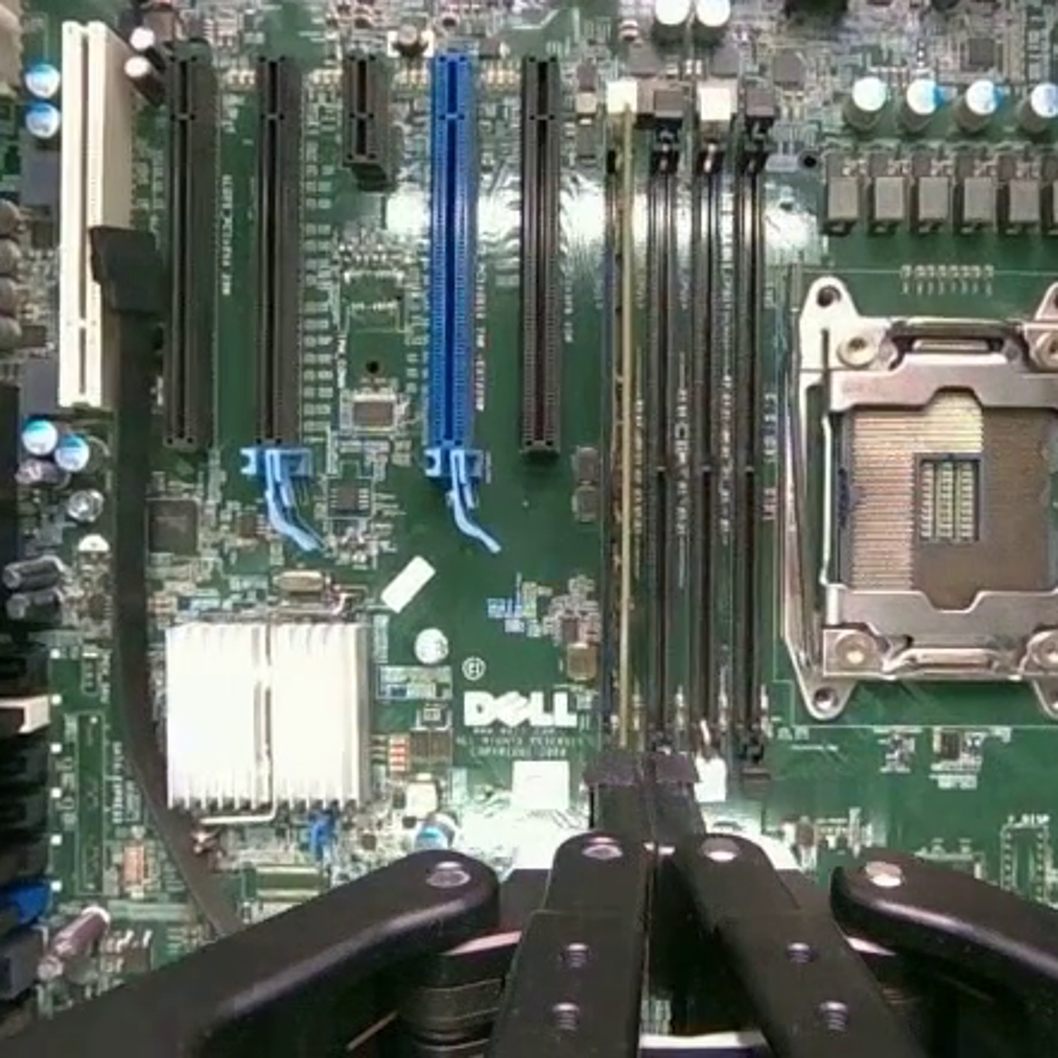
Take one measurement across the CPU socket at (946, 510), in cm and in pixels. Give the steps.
Physical size: about 8.4 cm
Edges: (946, 319), (946, 678)
Apparent size = 678 - 319 = 359 px
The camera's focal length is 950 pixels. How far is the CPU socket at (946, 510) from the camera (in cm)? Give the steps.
Distance = focal length * physical size / apparent size = 950 * 8.4 / 359 = 22.2 cm
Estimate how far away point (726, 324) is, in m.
0.222
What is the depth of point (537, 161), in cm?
22.0
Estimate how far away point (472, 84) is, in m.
0.220
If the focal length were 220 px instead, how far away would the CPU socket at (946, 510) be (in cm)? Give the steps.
Distance = focal length * physical size / apparent size = 220 * 8.4 / 359 = 5.1 cm
